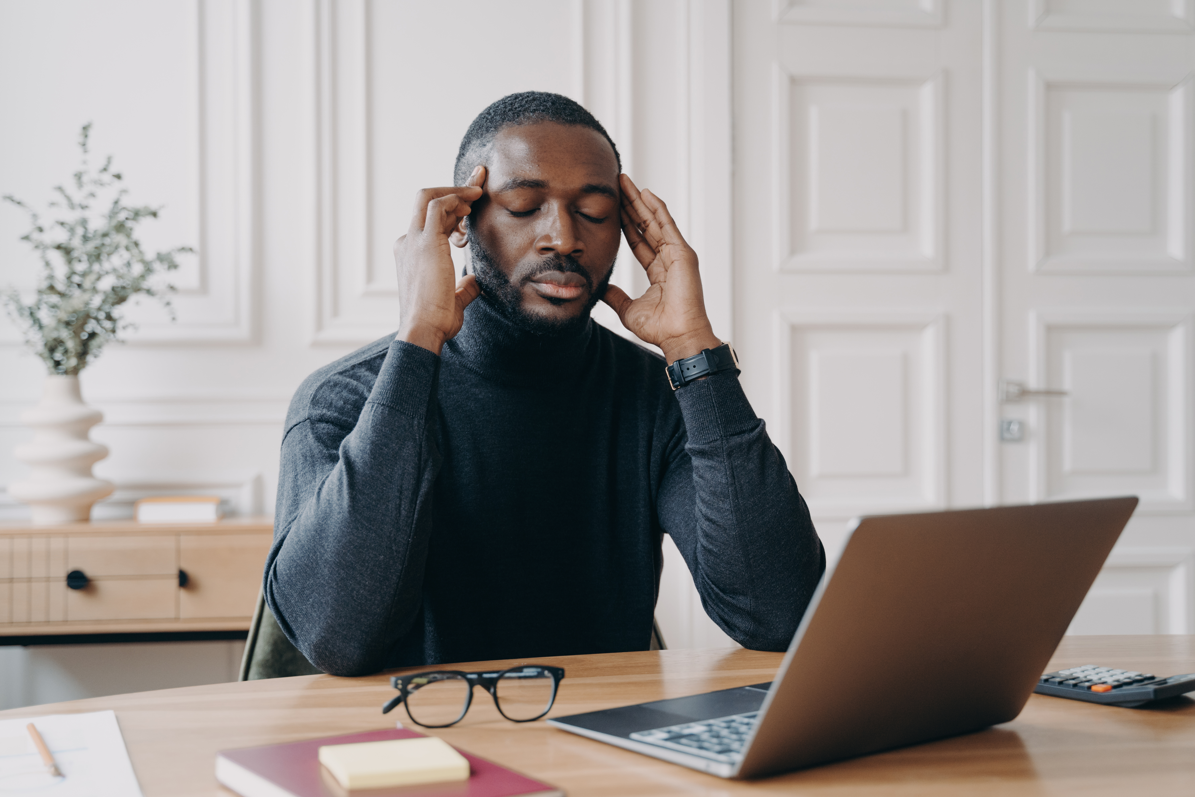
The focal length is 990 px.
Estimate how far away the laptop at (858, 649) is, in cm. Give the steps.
Opposite edges: (550, 720), (1077, 604)
Actual size across the line of sight ≈ 33.9 cm
Size in pixels = √((1077 − 550)² + (720 − 604)²) = 540 px
Depth = focal length × actual size / size in pixels = 990 × 33.9 / 540 = 62.1 cm
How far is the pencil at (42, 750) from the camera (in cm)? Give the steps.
Opposite edges: (29, 722), (58, 778)
Actual size across the line of sight ≈ 4.1 cm
Size in pixels = √((58 − 29)² + (778 − 722)²) = 63 px
Depth = focal length × actual size / size in pixels = 990 × 4.1 / 63 = 64.4 cm
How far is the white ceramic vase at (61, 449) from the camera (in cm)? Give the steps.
Opposite edges: (61, 374), (61, 523)
Actual size across the line of sight ≈ 31.6 cm
Size in pixels = 523 − 374 = 149 px
Depth = focal length × actual size / size in pixels = 990 × 31.6 / 149 = 210.0 cm
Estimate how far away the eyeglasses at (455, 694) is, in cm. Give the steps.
Opposite edges: (386, 702), (556, 692)
Actual size across the line of sight ≈ 13.3 cm
Size in pixels = √((556 − 386)² + (702 − 692)²) = 170 px
Depth = focal length × actual size / size in pixels = 990 × 13.3 / 170 = 77.5 cm
